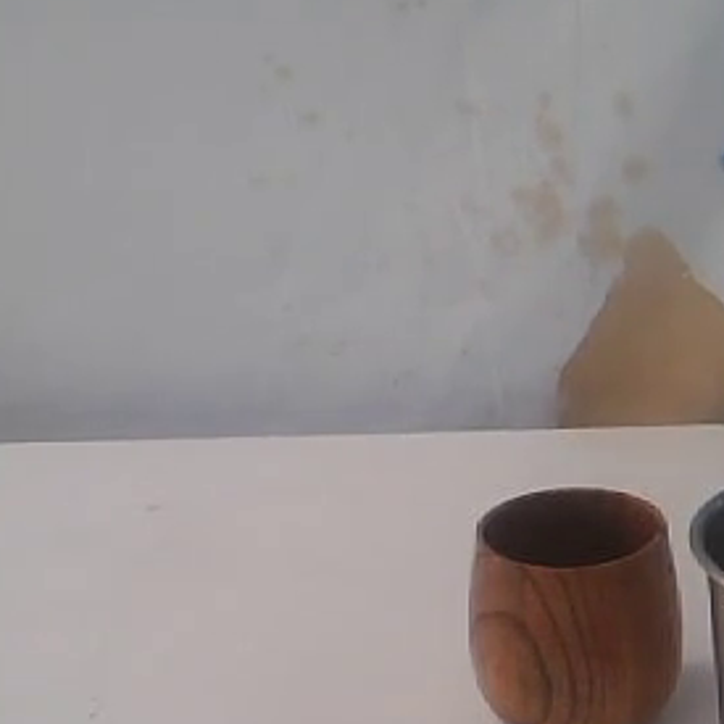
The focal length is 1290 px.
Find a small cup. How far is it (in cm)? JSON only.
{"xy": [575, 625], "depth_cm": 42.1}
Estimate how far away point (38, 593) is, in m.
0.60
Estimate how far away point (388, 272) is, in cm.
72.4
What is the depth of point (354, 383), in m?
0.76
